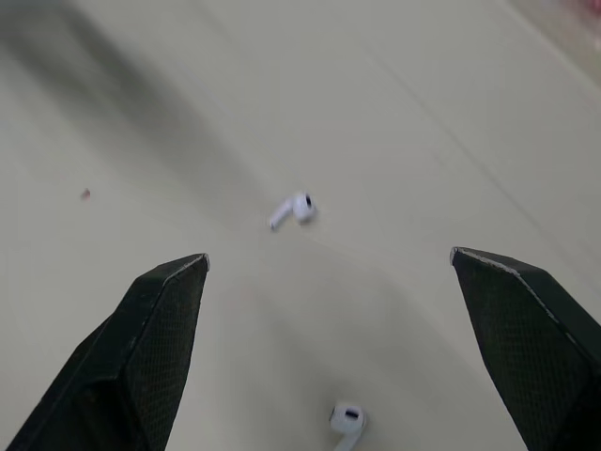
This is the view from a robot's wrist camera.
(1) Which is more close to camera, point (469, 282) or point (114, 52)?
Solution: point (469, 282)
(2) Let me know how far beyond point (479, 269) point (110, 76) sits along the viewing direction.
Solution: approximately 6.0 inches
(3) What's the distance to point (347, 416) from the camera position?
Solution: approximately 6.9 inches
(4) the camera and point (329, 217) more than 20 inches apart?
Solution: no
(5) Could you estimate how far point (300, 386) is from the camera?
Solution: approximately 6.9 inches
